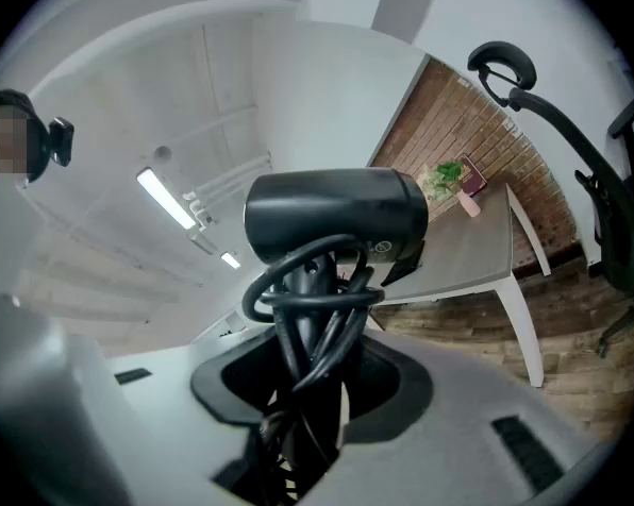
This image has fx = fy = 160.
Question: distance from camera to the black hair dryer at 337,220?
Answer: ~0.10 m

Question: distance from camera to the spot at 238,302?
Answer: ~5.04 m

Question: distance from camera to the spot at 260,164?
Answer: ~2.05 m

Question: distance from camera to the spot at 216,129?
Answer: ~1.47 m

